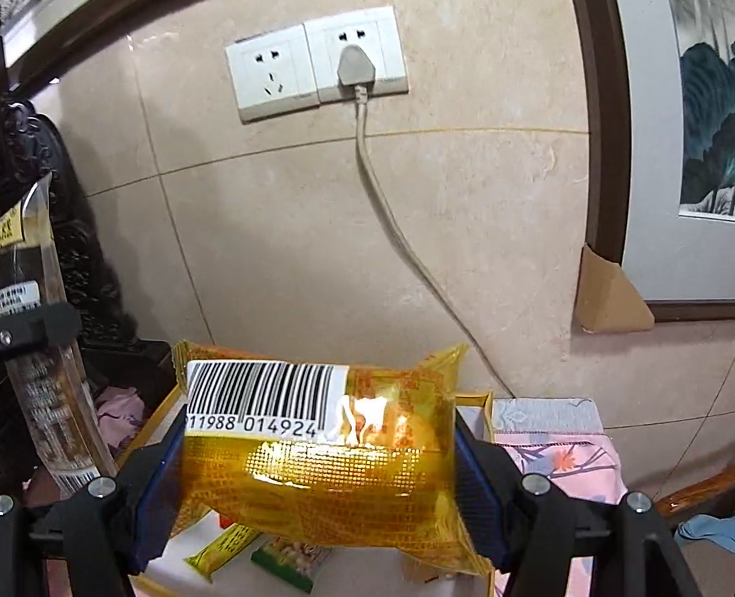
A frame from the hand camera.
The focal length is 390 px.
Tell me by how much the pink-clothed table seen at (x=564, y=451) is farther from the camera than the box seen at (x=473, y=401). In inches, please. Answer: 2.2 inches, approximately.
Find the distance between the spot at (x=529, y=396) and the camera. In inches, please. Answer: The depth is 18.4 inches.
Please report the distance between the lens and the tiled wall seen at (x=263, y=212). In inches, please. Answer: About 16.0 inches from the camera.
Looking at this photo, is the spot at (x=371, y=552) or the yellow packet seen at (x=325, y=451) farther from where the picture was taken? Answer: The farther one is the spot at (x=371, y=552).
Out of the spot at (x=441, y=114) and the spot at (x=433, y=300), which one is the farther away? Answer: I think the spot at (x=433, y=300).
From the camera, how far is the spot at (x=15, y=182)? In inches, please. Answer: I'd say 13.1 inches.
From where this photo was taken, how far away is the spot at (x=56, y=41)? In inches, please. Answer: Close to 11.3 inches.
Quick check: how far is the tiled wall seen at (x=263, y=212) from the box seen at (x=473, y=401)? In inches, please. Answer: approx 11.4 inches
